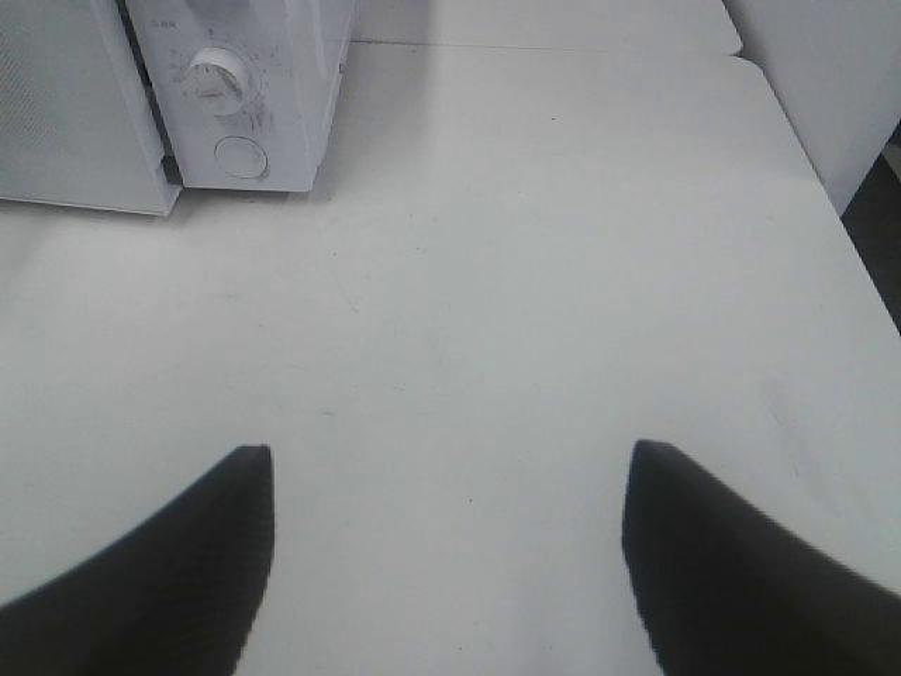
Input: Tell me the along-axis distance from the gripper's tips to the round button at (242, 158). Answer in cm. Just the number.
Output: 40.0
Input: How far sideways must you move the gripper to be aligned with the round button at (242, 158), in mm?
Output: 136 to the left
